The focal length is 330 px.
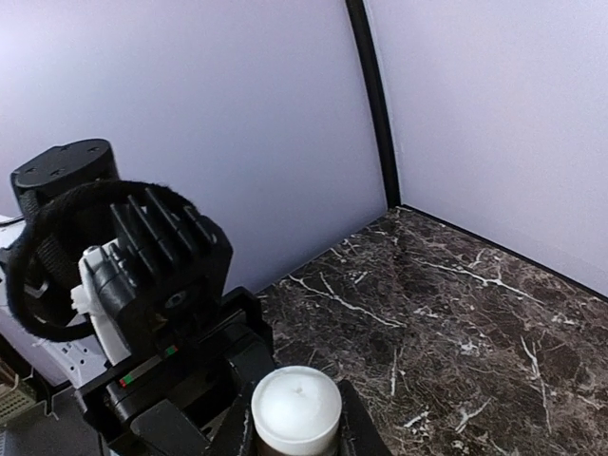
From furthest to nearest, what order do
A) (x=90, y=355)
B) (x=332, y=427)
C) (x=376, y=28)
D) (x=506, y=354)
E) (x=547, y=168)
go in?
(x=376, y=28) → (x=547, y=168) → (x=506, y=354) → (x=90, y=355) → (x=332, y=427)

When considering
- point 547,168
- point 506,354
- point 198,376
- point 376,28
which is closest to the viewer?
point 198,376

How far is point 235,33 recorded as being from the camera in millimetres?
530

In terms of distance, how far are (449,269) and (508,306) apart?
0.147 meters

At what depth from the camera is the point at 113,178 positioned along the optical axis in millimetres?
149

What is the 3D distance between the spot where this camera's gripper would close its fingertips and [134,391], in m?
0.068

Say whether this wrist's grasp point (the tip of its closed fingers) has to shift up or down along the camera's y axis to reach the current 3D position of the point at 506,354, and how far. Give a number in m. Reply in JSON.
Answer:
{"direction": "down", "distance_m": 0.140}

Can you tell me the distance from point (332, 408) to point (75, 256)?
0.143 m

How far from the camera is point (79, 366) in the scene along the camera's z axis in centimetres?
34.9

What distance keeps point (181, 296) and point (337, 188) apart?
716mm

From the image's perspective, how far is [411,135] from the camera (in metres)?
0.714

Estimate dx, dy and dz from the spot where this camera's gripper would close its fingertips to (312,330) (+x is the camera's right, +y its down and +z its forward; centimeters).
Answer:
(3.0, 13.0, 47.3)

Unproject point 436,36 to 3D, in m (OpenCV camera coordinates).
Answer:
(0.274, -0.372, 0.514)

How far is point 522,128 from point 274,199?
0.515 metres

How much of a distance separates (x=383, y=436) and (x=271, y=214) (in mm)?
487

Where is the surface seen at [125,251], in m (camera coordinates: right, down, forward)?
(-0.038, 0.005, 0.067)

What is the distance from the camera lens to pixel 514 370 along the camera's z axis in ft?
1.226

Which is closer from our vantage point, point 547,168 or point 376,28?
point 547,168

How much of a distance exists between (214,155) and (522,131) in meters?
0.572

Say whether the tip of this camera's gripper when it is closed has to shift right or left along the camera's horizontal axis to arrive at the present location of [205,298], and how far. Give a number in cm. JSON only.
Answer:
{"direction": "left", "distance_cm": 2.7}

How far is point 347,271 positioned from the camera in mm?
676

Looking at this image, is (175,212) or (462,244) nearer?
(175,212)

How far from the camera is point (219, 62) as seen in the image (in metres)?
0.536

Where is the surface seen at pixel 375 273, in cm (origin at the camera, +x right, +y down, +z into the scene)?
(16.4, 9.0, 64.7)

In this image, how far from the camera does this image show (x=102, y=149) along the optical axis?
0.147m

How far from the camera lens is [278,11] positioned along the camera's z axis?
1.816 feet

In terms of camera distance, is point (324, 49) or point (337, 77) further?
point (337, 77)
